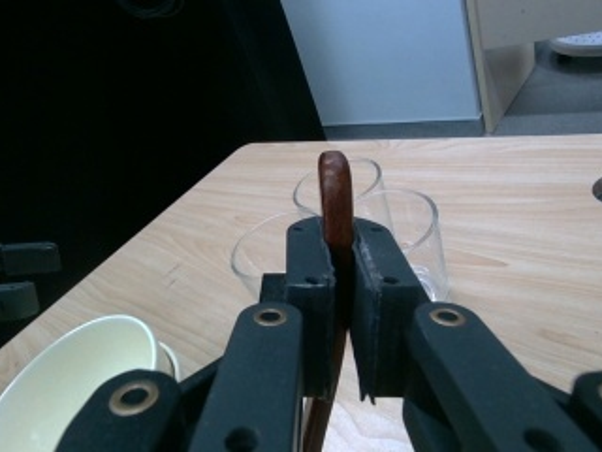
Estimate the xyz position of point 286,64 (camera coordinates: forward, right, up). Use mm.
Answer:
(1546, -53, 610)

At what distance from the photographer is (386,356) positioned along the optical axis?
0.079m

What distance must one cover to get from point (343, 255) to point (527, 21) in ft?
4.871

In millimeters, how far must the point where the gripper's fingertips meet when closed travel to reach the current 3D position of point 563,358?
204

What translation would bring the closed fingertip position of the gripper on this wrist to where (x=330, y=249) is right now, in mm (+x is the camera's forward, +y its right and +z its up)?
(-17, -2, 1)

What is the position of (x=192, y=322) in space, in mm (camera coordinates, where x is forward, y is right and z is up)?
(392, -104, -93)

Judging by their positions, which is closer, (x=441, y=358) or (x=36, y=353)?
(x=441, y=358)

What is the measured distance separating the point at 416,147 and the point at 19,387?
44.1 cm

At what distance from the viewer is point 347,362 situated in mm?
290

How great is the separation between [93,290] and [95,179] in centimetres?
93.9

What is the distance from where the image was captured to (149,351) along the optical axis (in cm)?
26.3

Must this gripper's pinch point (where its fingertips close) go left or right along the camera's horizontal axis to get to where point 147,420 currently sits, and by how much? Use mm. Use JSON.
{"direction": "left", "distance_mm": 28}

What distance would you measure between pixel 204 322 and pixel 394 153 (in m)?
0.296

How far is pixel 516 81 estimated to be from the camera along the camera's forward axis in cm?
166.1

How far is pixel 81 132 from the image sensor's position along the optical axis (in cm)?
128.4

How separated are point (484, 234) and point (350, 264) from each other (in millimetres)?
282

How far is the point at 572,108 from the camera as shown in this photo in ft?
4.742

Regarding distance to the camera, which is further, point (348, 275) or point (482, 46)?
point (482, 46)

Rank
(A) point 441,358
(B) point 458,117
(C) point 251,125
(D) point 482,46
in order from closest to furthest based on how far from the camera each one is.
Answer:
(A) point 441,358 < (D) point 482,46 < (B) point 458,117 < (C) point 251,125

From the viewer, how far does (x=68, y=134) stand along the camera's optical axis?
1256 millimetres

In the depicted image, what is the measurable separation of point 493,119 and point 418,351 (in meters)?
1.689

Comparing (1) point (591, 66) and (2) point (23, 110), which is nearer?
(2) point (23, 110)

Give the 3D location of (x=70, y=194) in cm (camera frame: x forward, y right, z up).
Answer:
(127.6, -72.4, 9.8)

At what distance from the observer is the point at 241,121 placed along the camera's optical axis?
173.2 centimetres

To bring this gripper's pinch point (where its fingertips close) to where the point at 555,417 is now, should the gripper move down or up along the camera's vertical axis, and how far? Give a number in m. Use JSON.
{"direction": "down", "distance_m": 0.017}

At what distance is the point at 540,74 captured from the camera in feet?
5.666

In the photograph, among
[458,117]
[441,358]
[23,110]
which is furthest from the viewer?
[458,117]
